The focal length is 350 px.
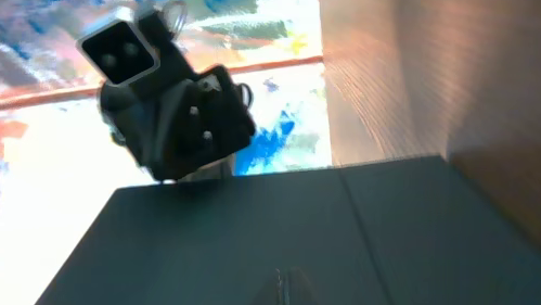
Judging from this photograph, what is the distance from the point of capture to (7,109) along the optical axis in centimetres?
111.0

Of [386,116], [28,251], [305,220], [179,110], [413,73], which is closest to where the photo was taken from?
[305,220]

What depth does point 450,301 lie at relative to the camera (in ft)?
0.51

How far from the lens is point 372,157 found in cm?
50.8

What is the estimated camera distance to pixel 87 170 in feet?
3.90

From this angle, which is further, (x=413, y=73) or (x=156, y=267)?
(x=413, y=73)

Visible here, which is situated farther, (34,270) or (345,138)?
(34,270)

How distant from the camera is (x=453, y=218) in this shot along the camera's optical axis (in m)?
0.20

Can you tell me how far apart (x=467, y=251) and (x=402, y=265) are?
0.04 metres

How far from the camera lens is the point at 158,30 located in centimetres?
28.8

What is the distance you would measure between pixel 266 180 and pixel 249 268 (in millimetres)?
86

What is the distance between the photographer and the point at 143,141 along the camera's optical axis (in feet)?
0.79

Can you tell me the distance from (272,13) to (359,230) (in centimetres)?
91.4

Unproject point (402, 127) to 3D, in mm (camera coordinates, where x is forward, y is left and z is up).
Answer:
(359, -136, 25)

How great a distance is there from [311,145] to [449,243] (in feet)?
3.28

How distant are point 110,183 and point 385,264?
3.913 feet

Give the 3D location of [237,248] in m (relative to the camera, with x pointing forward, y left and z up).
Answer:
(0.202, 0.019, -0.055)

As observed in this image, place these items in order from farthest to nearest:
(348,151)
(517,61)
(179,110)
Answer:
(348,151), (179,110), (517,61)

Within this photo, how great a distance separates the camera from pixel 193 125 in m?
0.27

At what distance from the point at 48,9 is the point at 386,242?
3.689ft

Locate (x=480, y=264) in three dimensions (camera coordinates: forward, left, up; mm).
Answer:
(173, -107, -57)

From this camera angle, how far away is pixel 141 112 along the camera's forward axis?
0.850 feet
